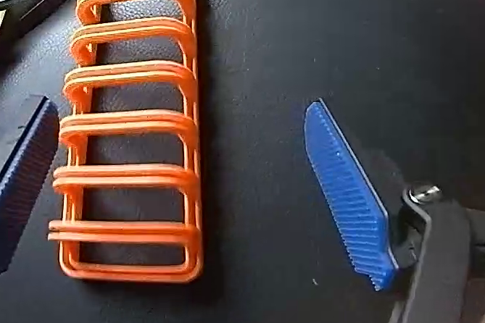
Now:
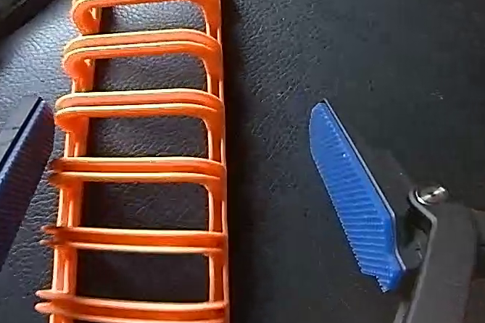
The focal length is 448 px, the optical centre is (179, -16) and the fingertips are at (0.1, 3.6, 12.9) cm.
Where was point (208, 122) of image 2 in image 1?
[188, 101]
